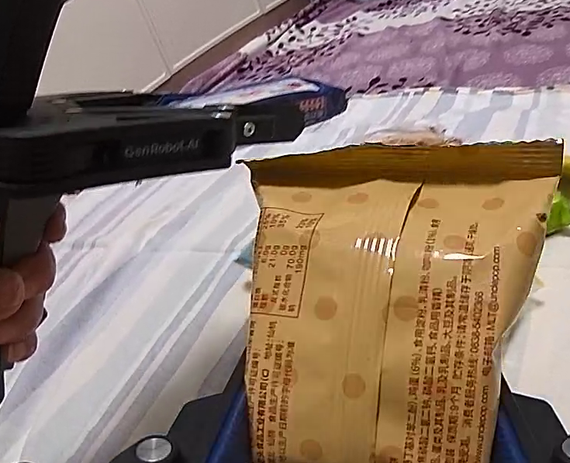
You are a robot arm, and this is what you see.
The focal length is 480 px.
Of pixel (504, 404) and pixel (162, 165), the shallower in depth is pixel (504, 404).
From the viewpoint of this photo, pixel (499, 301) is 9 cm away.
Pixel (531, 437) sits 8 cm from the camera.
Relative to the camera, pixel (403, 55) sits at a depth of 92 cm.
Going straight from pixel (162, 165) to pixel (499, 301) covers 11 cm.
